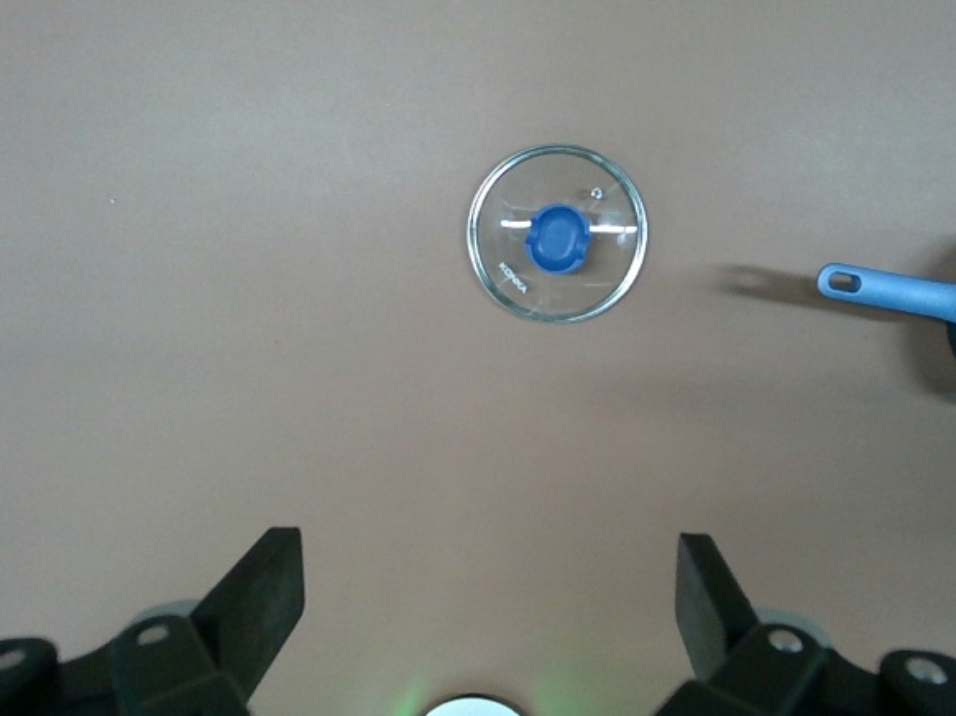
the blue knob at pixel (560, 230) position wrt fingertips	Right by 36 millimetres, up by 113 millimetres, forward by 409 millimetres.
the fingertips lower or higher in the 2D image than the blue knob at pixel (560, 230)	Lower.
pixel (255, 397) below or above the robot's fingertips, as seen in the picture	Above.
